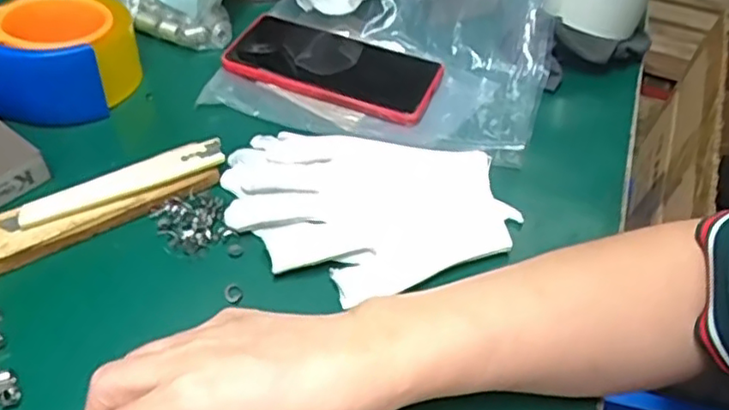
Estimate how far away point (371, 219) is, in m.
0.399
